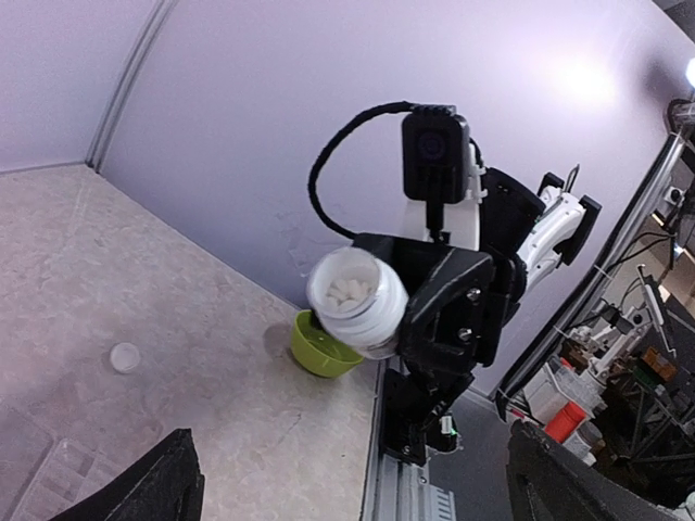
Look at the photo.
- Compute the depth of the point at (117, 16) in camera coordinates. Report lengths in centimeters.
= 51.9
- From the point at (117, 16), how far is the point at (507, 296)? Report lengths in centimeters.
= 76.9
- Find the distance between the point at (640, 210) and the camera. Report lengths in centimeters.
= 59.1
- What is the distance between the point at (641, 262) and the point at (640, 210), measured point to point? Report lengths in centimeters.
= 10.2
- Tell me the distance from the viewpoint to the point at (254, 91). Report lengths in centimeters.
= 64.9
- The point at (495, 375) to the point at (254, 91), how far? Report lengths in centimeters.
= 73.7
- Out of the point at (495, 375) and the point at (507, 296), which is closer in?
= point at (507, 296)
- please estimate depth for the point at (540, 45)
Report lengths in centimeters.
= 56.2
